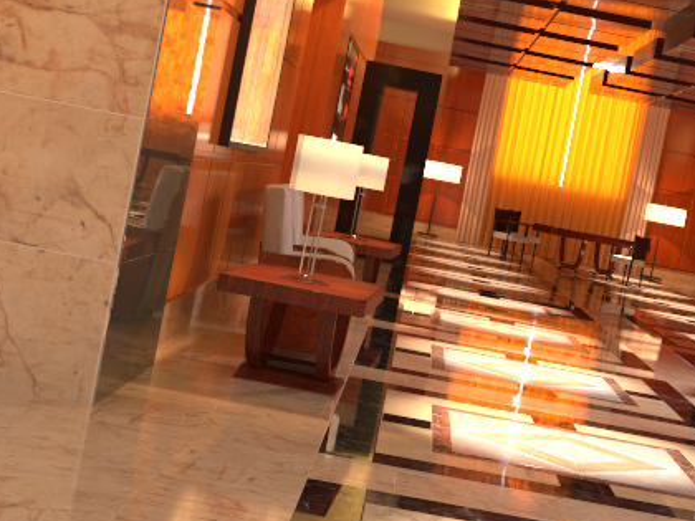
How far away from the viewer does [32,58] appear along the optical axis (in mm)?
6062

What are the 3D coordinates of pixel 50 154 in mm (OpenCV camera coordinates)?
(-1195, -431, 6084)

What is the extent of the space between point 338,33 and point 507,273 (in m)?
8.40

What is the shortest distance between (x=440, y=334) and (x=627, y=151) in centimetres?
1942

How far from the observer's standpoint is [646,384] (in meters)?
10.5

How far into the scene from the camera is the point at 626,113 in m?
29.9

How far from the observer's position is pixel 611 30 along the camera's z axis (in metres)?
16.9

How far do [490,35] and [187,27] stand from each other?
46.4ft

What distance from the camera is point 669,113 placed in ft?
98.1

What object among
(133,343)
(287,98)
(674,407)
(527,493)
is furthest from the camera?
(287,98)

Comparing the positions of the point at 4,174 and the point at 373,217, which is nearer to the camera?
the point at 4,174

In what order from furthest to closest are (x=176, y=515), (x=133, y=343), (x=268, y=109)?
(x=268, y=109) > (x=133, y=343) > (x=176, y=515)

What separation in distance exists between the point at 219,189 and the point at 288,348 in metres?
1.09

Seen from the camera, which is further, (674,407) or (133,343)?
(674,407)

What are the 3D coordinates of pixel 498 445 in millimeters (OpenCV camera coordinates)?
(715, 874, 6900)

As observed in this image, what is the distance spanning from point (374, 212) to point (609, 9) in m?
15.4

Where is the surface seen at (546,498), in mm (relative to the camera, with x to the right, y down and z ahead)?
(803, 960, 5880)

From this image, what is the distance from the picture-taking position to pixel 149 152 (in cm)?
625

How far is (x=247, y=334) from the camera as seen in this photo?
24.2ft

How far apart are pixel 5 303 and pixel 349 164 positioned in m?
2.02

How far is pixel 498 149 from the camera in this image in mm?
30096

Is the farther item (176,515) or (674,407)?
(674,407)

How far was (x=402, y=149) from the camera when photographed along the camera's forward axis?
1190 inches
